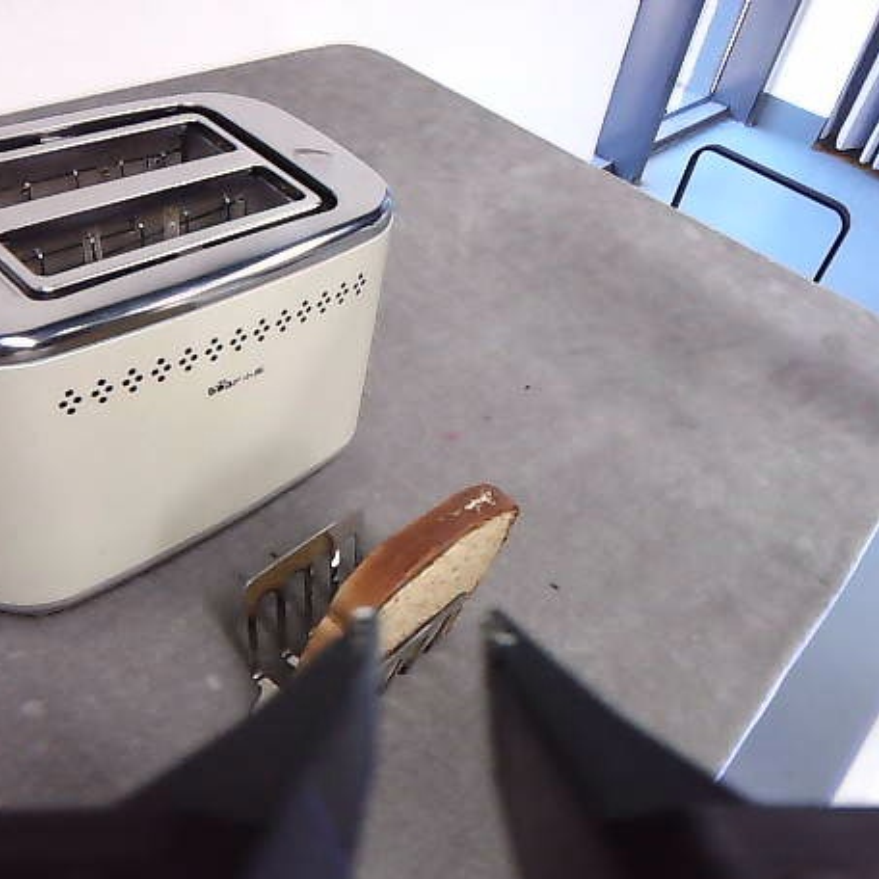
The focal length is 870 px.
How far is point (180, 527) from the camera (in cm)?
45.2
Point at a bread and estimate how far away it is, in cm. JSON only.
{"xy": [430, 558], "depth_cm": 33.6}
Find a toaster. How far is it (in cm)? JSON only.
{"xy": [89, 386], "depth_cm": 34.9}
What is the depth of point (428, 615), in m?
0.40
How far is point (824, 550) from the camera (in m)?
0.59
